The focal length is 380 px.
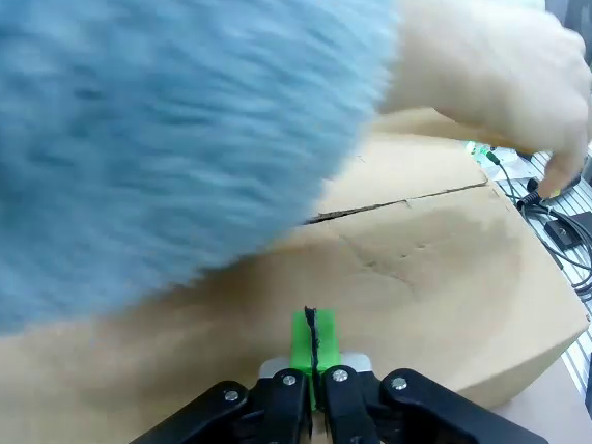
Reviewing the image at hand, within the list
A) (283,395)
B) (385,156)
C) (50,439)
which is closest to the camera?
(283,395)

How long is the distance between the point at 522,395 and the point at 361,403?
0.232 m

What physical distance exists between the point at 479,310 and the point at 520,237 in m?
0.073

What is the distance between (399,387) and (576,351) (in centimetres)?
49.7

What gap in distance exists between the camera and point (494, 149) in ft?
2.243

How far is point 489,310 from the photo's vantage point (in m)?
0.177

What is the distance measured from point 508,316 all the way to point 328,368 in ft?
0.402

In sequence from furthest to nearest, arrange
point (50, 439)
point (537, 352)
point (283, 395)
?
point (537, 352) → point (50, 439) → point (283, 395)

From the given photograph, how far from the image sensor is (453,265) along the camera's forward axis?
0.655ft

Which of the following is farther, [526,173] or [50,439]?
[526,173]

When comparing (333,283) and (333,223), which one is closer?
(333,283)

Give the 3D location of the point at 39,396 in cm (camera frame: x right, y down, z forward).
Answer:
(-12.2, 8.4, 13.6)

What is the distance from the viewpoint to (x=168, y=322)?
0.567ft

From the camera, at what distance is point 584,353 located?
1.298 ft

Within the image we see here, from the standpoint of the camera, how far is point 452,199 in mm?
240

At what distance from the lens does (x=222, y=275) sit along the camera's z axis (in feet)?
0.639

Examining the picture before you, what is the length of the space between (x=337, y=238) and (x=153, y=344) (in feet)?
0.380

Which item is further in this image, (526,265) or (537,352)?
(526,265)

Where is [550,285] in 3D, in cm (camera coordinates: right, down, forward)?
(15.2, 3.7, 18.6)

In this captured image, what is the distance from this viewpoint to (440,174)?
26.0 centimetres

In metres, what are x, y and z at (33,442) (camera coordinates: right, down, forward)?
(-0.119, 0.100, 0.119)

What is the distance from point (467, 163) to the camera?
0.270 m

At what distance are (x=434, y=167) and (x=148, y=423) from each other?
24.5 centimetres
